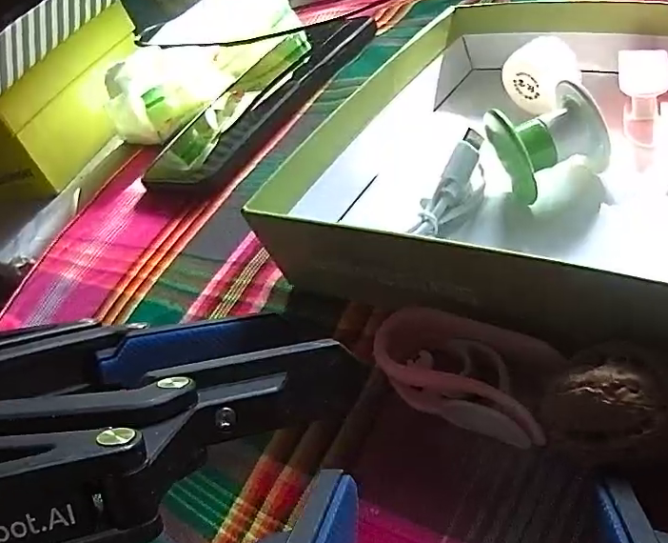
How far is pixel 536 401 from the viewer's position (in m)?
0.125

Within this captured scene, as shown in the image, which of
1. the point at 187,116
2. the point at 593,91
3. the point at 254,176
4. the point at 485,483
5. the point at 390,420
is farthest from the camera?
the point at 187,116

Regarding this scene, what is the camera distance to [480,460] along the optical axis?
13.3 centimetres

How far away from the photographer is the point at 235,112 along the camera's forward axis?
0.388 metres

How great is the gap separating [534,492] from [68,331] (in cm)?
14.8

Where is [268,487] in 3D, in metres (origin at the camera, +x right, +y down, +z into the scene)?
(-0.020, 0.059, 0.156)

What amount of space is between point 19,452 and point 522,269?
0.108 metres

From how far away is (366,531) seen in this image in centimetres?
13.4

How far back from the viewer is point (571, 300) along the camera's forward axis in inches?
4.79

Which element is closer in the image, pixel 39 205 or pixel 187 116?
pixel 187 116

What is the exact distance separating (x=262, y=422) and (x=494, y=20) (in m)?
0.197

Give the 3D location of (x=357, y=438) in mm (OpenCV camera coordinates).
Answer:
(6, 45, 154)

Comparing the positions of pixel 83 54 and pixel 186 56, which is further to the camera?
pixel 83 54

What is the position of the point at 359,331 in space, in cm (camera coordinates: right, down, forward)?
(0.8, 1.8, 17.9)

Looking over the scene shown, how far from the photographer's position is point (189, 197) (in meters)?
0.303

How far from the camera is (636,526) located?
82 millimetres

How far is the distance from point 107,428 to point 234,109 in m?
0.315

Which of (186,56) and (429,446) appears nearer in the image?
(429,446)

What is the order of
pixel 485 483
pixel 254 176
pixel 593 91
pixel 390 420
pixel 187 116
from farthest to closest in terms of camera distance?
pixel 187 116 → pixel 254 176 → pixel 593 91 → pixel 390 420 → pixel 485 483

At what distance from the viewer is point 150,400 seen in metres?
0.109

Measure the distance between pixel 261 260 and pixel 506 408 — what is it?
130mm

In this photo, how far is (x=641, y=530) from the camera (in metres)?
0.080

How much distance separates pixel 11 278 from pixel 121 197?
0.117 meters
